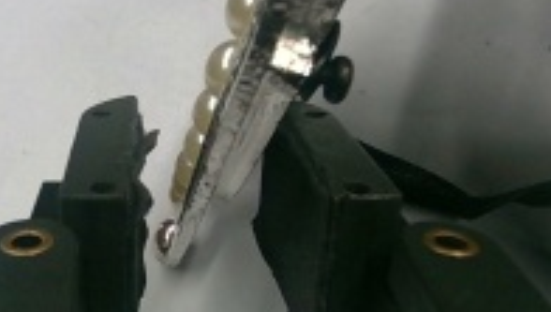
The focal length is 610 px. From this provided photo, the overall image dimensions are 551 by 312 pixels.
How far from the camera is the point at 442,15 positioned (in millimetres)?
211

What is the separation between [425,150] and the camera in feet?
0.569

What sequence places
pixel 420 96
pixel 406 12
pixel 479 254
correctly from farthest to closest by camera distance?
pixel 406 12
pixel 420 96
pixel 479 254

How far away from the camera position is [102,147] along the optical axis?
94mm

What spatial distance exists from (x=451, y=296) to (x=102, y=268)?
0.142 feet

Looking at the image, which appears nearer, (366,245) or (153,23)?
(366,245)

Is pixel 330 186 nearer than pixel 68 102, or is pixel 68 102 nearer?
pixel 330 186

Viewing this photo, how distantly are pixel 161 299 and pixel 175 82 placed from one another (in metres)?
0.077

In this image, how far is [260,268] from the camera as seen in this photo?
150 mm

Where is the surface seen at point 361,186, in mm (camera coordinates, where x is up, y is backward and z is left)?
(-4, -86, -11)

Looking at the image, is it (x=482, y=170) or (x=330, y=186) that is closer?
(x=330, y=186)

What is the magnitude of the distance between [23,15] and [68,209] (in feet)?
0.560

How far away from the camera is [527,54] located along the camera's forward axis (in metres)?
0.197

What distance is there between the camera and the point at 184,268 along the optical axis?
0.492 ft

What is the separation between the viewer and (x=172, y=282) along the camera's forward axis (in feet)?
0.484

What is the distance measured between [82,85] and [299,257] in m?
0.128

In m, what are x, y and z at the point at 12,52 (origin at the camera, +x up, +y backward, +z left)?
(0.038, -0.208, 0.094)

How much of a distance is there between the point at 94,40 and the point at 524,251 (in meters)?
0.148

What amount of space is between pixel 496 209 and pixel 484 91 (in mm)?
42

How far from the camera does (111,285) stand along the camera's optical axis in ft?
0.265

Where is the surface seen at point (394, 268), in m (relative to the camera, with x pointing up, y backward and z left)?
(-0.015, -0.083, -0.015)

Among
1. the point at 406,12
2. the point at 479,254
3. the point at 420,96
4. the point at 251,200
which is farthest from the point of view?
the point at 406,12

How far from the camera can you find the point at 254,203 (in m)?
0.163
